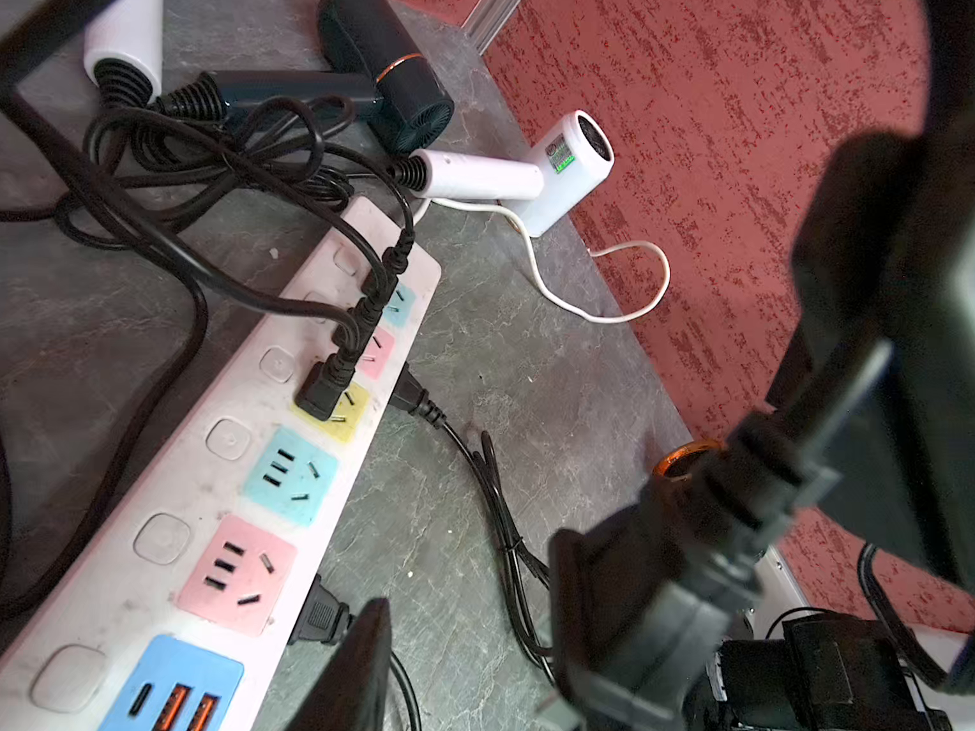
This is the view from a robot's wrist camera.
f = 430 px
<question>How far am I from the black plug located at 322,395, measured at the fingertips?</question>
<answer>About 146 millimeters from the black plug located at 322,395.</answer>
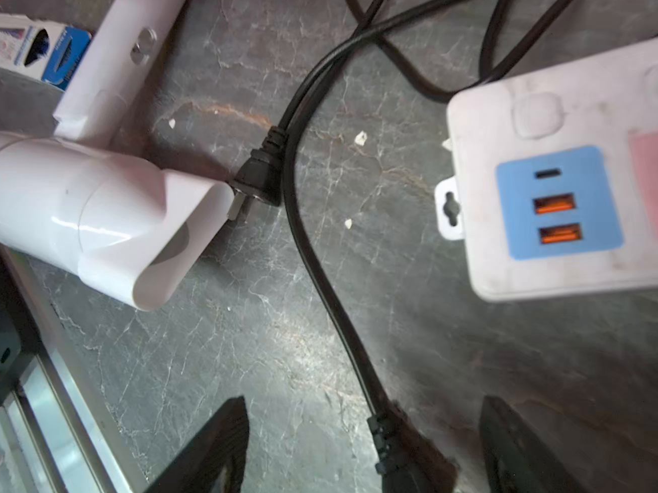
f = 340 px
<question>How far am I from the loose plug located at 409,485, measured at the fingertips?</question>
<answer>About 55 millimeters from the loose plug located at 409,485.</answer>
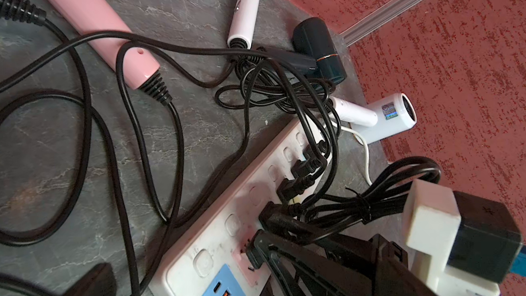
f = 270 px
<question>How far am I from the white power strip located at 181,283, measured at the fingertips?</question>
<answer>About 120 millimeters from the white power strip located at 181,283.</answer>
